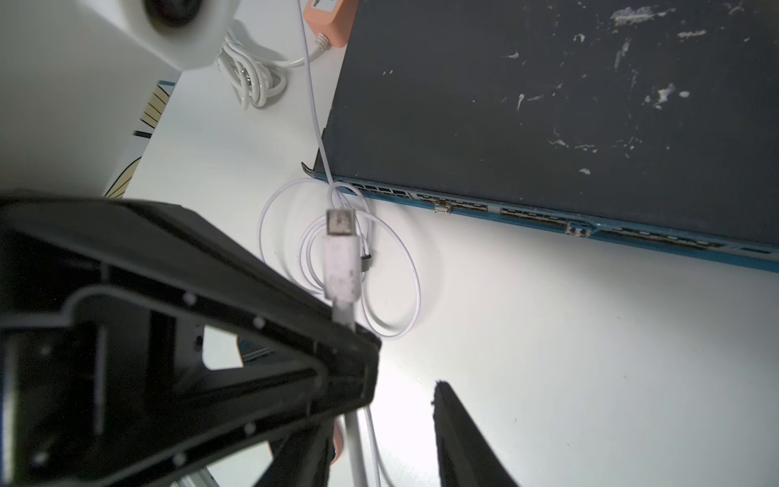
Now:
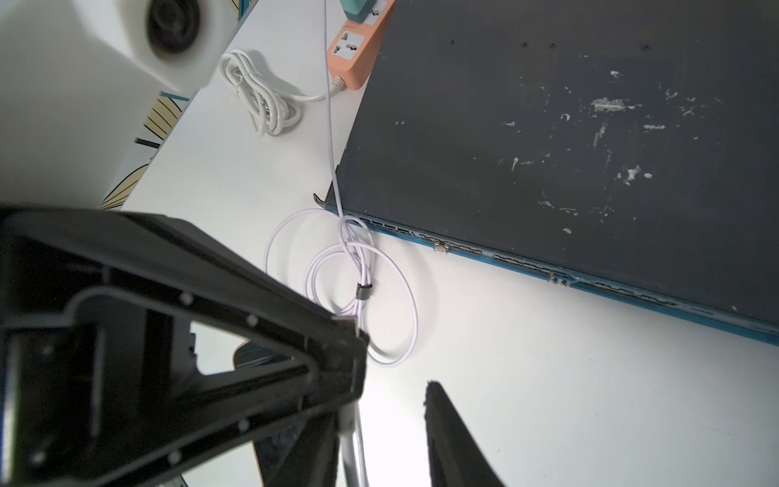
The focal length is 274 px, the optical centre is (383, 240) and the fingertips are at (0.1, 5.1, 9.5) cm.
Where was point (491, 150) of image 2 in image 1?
[491, 90]
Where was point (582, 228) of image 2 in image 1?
[603, 166]
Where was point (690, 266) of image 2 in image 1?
[741, 197]
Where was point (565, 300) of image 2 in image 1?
[584, 253]
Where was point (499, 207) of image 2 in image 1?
[504, 154]
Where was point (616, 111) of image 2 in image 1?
[642, 22]
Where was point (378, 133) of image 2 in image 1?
[364, 87]
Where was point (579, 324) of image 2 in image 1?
[601, 279]
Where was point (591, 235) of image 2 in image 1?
[615, 173]
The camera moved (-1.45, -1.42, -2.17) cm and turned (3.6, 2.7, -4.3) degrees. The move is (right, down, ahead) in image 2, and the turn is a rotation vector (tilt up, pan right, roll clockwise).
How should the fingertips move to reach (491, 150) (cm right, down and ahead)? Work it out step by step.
Same point in image 1: (491, 90)
Lens distortion: small, but non-square pixels can throw off triangulation
Depth ≈ 24.3 cm
Right of the camera ≈ 9.6 cm
Down from the camera ≈ -7.5 cm
From the fingertips = (right, down, depth) - fingertips = (9.6, -7.5, 24.3) - (0.1, 5.1, 9.5) = (9.5, -12.6, 14.8) cm
Would closing now pinch that exact spot? no
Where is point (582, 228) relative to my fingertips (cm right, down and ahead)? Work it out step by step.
Same point in image 1: (603, 166)
Lens distortion: small, but non-square pixels can throw off triangulation
Depth ≈ 20.8 cm
Right of the camera = (x - centre x) × depth / focal length = (582 - 383) × 20.8 / 274 = 15.1 cm
Down from the camera = (y - centre y) × depth / focal length = (228 - 240) × 20.8 / 274 = -0.9 cm
From the fingertips = (right, down, depth) - fingertips = (15.1, -0.9, 20.8) - (0.1, 5.1, 9.5) = (15.0, -6.0, 11.3) cm
Would closing now pinch that exact spot? no
